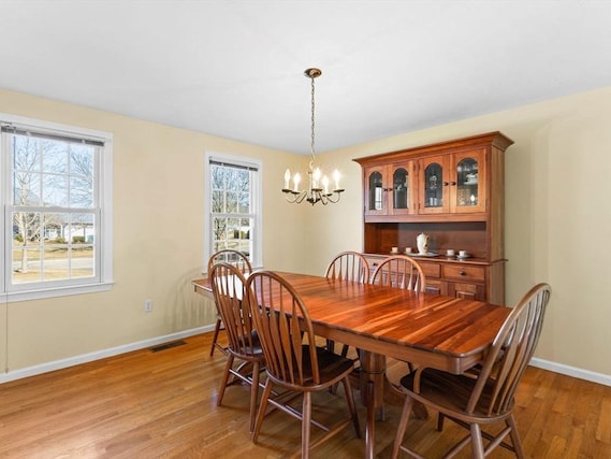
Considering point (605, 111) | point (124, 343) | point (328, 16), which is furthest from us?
point (124, 343)

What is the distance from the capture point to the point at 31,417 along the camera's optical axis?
7.16 ft

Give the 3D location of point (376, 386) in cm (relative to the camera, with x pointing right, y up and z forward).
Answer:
(43, -94, 203)

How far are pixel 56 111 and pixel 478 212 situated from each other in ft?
12.5

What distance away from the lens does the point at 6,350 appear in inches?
106

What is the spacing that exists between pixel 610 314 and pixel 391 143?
2.59 meters

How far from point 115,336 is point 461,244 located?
140 inches

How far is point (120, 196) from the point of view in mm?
3280

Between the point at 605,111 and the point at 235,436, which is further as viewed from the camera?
the point at 605,111

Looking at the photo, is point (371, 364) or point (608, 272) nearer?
point (371, 364)

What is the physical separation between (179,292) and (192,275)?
0.23m

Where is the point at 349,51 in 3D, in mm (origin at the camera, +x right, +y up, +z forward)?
(276, 1122, 2123)

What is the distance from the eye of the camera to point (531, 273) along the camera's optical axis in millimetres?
3044

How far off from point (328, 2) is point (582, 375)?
3.34m

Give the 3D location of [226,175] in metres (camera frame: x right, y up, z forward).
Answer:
(-1.00, 0.67, 4.21)

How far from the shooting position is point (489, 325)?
163cm

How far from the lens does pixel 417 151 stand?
337 centimetres

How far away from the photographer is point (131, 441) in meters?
1.95

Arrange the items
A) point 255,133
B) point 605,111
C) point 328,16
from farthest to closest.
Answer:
point 255,133 > point 605,111 > point 328,16

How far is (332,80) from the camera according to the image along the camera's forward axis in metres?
2.53

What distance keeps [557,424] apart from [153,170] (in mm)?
3909

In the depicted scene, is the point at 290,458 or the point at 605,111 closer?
the point at 290,458

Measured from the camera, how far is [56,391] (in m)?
2.52
